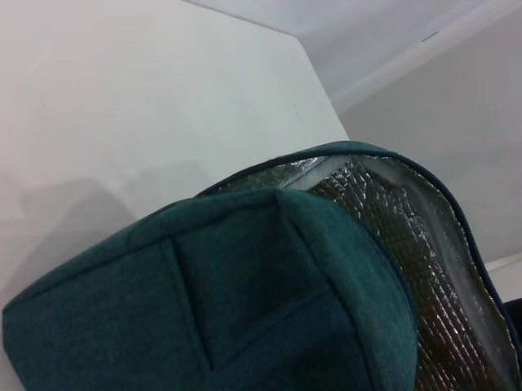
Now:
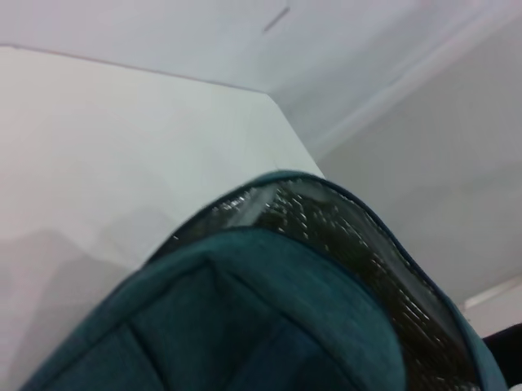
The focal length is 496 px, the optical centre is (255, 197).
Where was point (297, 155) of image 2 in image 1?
[320, 105]
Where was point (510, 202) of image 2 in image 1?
out of view
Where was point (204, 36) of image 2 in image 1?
out of view
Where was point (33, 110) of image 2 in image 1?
[53, 25]
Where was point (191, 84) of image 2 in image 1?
[218, 17]
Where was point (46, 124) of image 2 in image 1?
[66, 42]
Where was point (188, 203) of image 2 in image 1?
[206, 142]
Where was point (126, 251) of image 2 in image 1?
[140, 185]
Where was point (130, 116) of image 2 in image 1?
[153, 45]
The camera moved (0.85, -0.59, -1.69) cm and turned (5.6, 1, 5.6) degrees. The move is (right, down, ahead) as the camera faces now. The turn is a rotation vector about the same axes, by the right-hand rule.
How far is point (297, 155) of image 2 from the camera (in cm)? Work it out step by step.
Same point in image 1: (320, 105)
Lens distortion: small
Without the rotation = (320, 105) rotated by (-5.6, -1, -5.6) degrees = (304, 149)
Disparity in x = 304 − 297 = 7 px, too small to triangulate
Estimated depth ≈ 80.7 cm
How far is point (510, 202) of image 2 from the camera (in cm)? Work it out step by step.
Same point in image 1: out of view, so can't triangulate
Estimated depth ≈ 135.0 cm
